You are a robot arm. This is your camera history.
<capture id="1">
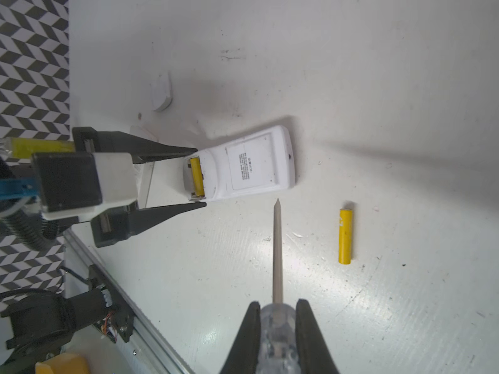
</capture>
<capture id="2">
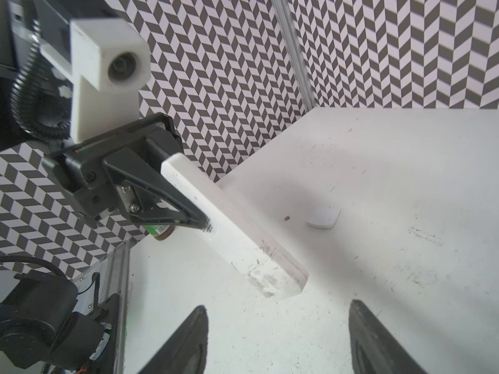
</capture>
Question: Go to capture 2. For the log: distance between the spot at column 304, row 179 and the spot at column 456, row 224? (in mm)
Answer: 250 mm

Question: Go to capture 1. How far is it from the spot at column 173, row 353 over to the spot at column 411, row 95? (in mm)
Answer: 436 mm

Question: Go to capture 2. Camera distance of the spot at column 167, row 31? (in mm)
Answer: 540 mm

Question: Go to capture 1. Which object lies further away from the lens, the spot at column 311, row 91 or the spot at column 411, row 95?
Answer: the spot at column 311, row 91

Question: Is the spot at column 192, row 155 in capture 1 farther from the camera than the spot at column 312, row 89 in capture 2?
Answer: no

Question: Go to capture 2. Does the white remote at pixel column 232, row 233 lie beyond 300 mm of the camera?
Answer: no

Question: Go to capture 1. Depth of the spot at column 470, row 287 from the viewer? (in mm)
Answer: 119 mm

